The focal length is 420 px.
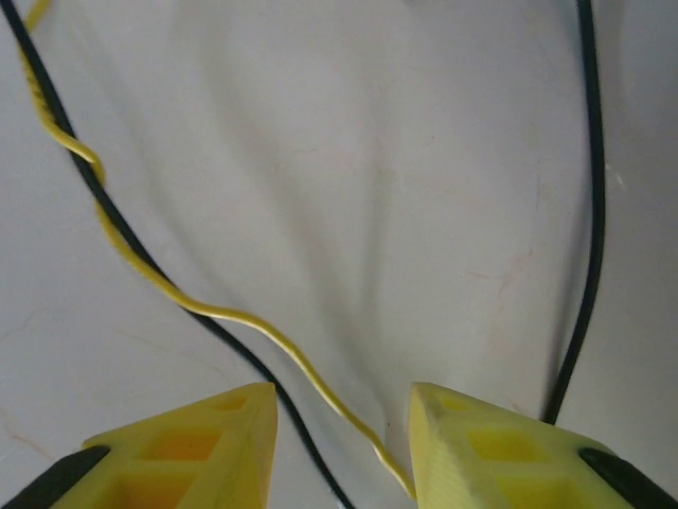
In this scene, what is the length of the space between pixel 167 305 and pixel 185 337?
0.037 ft

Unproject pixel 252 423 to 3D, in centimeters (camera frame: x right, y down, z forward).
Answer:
(-1.5, 3.0, 7.3)

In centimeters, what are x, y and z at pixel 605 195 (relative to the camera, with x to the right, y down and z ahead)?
(7.4, -1.6, 11.3)

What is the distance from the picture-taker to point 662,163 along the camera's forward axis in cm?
11.1

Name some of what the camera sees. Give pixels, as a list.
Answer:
- black cable (599, 212)
- yellow cable (228, 314)

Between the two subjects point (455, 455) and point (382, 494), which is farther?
point (382, 494)

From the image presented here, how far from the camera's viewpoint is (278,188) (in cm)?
12.0

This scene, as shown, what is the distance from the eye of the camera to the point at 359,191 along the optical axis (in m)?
0.12

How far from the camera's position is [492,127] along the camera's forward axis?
11.3cm

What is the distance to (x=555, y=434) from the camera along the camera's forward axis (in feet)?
0.23

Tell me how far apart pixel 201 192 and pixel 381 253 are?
5.5 centimetres

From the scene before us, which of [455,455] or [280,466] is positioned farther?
[280,466]

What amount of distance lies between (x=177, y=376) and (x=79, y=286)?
0.135 ft

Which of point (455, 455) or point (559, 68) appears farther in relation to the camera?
point (559, 68)

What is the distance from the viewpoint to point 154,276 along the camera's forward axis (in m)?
0.13

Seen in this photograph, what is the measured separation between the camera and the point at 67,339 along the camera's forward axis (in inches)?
5.15

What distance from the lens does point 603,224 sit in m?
0.11

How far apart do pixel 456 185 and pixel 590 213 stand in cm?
3.8
